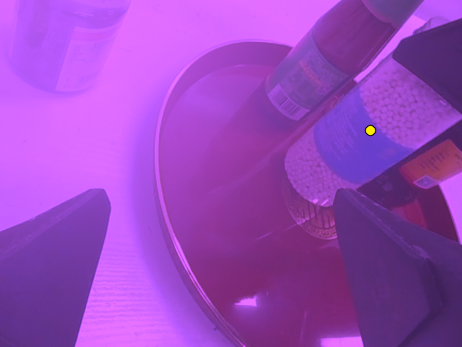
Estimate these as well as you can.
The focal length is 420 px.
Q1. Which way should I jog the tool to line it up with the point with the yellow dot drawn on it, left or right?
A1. Right

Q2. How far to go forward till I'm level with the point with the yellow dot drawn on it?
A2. Approximately 10.3 centimeters

